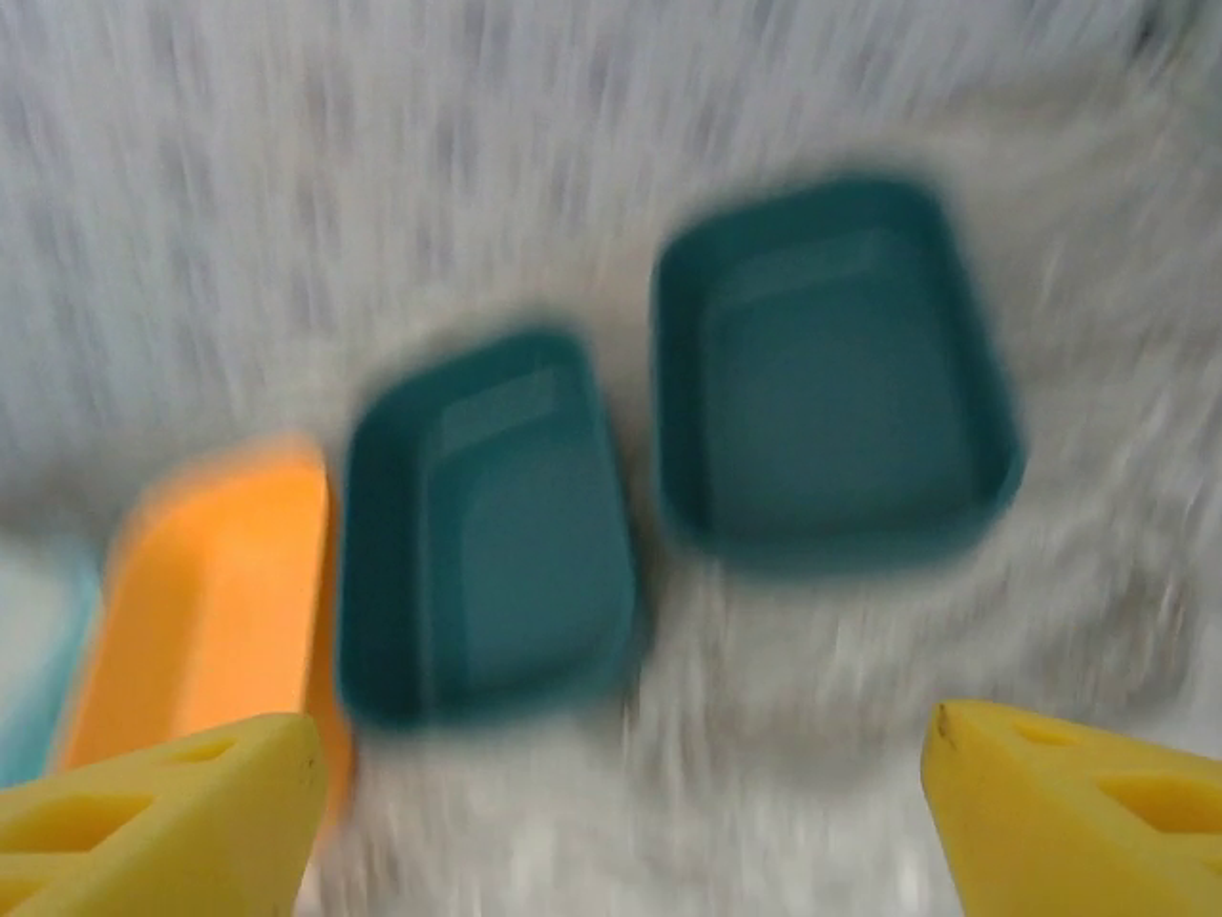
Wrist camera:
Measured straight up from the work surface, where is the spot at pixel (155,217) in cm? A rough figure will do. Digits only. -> 14
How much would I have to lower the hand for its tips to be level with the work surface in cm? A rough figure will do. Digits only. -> 27
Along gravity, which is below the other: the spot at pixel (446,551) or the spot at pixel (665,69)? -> spot at pixel (446,551)
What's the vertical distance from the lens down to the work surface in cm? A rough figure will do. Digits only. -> 36
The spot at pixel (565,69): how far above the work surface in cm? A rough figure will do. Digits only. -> 12
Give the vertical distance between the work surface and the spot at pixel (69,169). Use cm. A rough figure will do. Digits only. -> 19
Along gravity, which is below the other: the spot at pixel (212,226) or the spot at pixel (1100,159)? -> spot at pixel (1100,159)
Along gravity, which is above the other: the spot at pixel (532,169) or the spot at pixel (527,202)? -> spot at pixel (532,169)
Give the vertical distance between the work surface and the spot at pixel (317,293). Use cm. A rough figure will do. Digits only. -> 3
